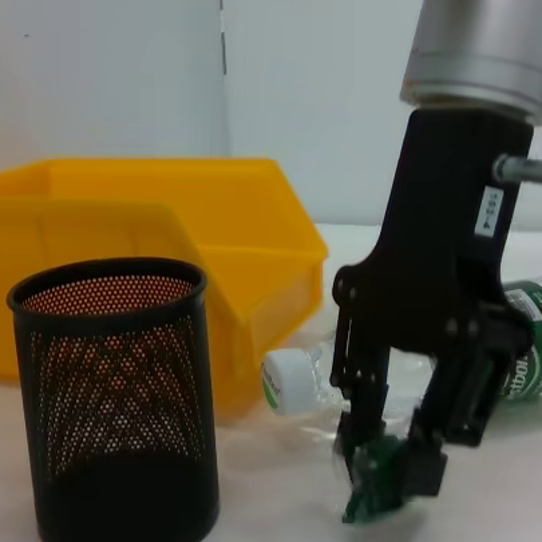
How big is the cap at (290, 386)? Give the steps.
Real size ~ 3.1 cm
Endpoints: (283, 348), (296, 415)
Apparent size = sqrt((296 - 283)**2 + (415 - 348)**2) = 68 px
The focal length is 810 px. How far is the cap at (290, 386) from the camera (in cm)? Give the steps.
Depth = focal length * real size / apparent size = 810 * 3.1 / 68 = 36.9 cm
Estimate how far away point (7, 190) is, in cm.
55.3
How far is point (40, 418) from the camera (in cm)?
31.3
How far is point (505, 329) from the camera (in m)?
0.278
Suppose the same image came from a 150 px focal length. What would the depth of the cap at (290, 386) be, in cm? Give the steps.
Depth = focal length * real size / apparent size = 150 * 3.1 / 68 = 6.8 cm
